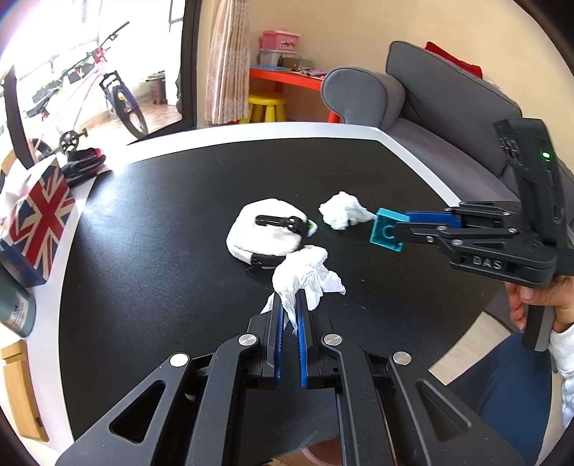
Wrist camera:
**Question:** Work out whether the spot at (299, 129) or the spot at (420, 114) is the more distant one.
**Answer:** spot at (420, 114)

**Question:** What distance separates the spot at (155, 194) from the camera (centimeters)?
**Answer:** 26

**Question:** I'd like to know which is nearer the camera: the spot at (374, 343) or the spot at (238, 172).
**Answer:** spot at (374, 343)

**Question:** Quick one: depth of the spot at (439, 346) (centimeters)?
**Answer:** 18

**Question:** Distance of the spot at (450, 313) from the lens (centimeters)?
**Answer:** 21

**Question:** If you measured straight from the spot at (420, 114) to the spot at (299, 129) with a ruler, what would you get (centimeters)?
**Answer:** 83

